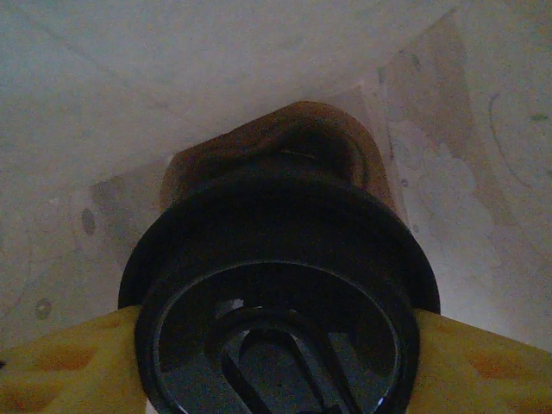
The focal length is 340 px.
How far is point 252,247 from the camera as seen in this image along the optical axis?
0.240ft

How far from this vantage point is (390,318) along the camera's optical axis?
7.5cm

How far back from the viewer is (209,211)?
0.087 meters

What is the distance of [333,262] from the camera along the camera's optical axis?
7.3 cm

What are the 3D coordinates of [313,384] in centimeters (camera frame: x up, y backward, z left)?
(-4.3, -8.2, -1.0)

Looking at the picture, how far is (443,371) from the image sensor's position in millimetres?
71

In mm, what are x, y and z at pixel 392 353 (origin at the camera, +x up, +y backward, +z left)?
(-34, -77, -27)

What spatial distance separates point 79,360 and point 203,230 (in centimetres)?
3.7

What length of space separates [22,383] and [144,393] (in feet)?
0.114

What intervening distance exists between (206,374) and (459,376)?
56mm

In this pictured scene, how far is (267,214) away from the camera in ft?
0.274

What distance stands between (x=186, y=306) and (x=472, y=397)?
0.061 m

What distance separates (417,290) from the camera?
9.3 centimetres

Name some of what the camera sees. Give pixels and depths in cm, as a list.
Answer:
- takeout coffee (280,285): 7.8 cm

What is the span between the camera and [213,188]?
8.5 cm
